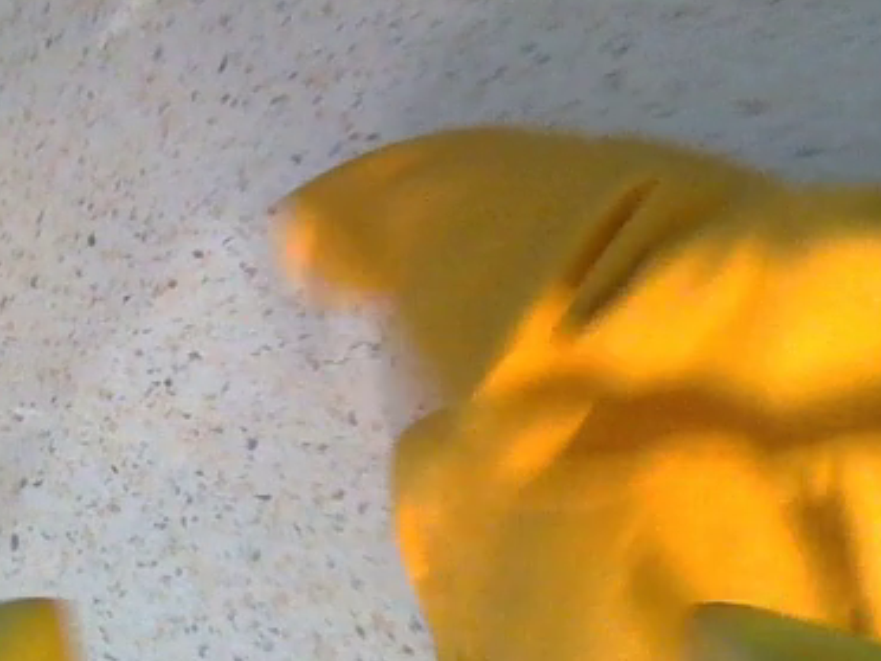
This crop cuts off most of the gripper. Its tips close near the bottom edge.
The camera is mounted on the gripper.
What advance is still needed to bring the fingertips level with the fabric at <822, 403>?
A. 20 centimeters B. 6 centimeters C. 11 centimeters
C.
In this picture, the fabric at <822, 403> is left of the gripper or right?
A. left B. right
B.
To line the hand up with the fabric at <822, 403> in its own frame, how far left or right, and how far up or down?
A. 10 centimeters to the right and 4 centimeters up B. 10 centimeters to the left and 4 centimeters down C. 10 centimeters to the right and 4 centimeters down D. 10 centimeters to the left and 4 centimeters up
C.
